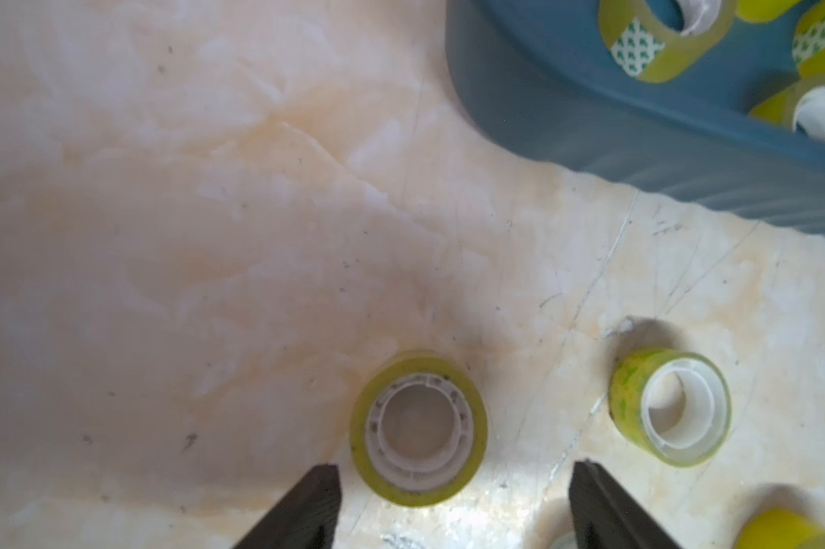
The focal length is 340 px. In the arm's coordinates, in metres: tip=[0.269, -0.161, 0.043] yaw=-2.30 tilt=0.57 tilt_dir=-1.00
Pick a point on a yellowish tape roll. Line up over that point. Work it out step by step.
Yellowish tape roll: pixel (419, 423)
Going straight down, the gripper lands at: (440, 446)
Offset right in the picture ≈ -0.007 m
Offset up in the picture ≈ 0.006 m
Picture right, in the arm's axes = (cos(yaw), sin(yaw)) = (cos(-2.30), sin(-2.30)) = (-0.666, -0.746)
Picture up, in the arm's axes = (-sin(yaw), cos(yaw)) = (0.746, -0.666)
Move = offset right · picture right + offset up · picture up = -0.007 · (-0.666, -0.746) + 0.006 · (0.746, -0.666) = (0.009, 0.001) m
Target = tip + move = (0.269, -0.161) + (0.009, 0.001) = (0.278, -0.160) m
Length of the move = √(0.009² + 0.001²) = 0.009 m
Lined up before the move (within 0.02 m)? 0.009 < 0.02, so yes
